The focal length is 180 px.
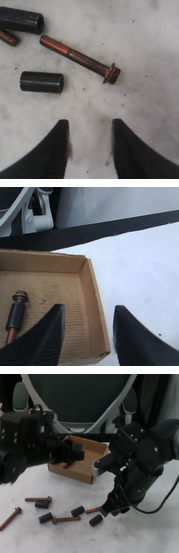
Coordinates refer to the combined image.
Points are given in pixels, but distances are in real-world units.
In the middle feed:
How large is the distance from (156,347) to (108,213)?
3.232 ft

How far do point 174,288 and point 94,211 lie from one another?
2.686 feet

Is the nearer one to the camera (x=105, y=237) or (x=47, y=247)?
(x=47, y=247)

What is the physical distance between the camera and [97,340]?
23.8 cm

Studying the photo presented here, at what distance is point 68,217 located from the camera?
131.3cm

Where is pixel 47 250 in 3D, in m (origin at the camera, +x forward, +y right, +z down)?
(0.348, -0.081, -0.050)

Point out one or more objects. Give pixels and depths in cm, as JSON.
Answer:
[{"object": "open brown cardboard box", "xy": [93, 295], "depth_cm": 26.9}]

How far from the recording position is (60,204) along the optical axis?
1.344m

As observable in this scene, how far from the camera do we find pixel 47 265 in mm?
301

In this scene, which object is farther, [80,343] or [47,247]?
[47,247]

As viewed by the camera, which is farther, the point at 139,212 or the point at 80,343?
the point at 139,212

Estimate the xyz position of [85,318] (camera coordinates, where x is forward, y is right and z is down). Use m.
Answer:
(0.277, -0.005, 0.062)

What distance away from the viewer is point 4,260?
275 millimetres

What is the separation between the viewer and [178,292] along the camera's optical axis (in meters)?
0.375

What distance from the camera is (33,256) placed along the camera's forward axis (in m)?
0.282

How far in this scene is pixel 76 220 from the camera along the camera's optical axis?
124.8 cm

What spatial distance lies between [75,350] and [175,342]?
0.530 feet

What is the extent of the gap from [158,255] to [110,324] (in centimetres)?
23.6
